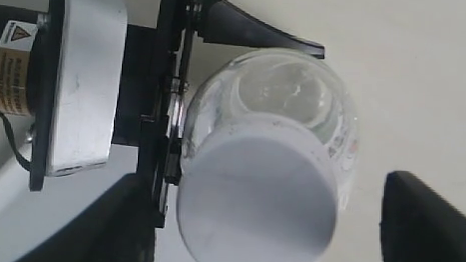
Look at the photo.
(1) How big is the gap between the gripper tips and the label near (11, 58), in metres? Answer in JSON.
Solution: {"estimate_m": 0.17}
